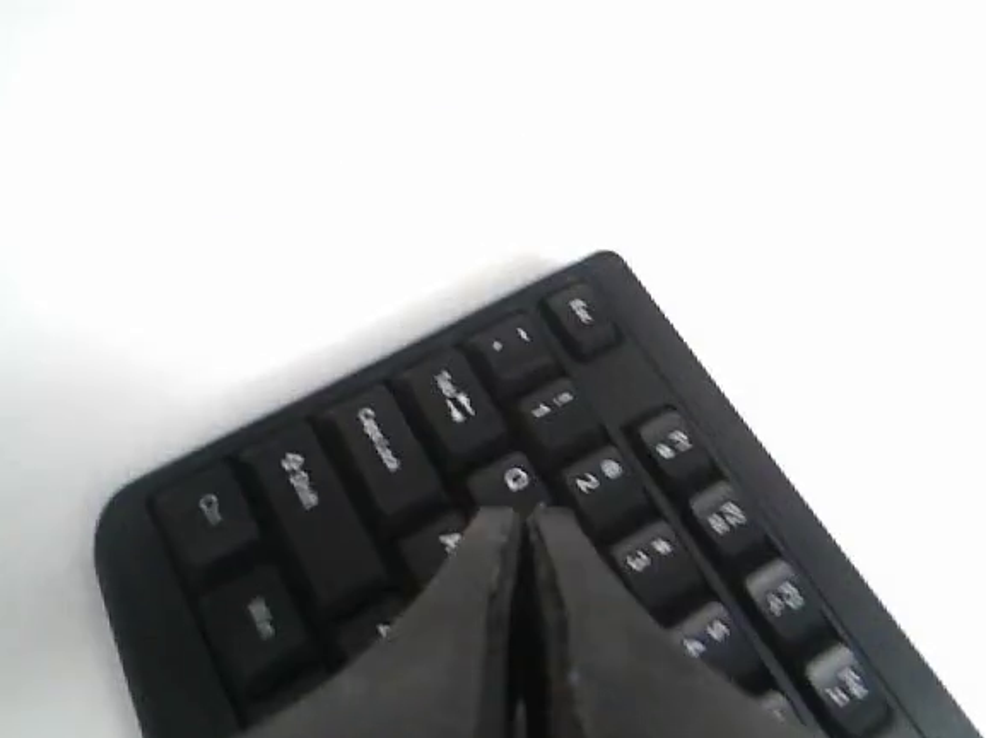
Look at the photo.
the keyboard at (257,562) side relative to gripper (left/right) - Left.
the keyboard ahead of fingertips along the gripper's pointing direction - 5.1 centimeters.
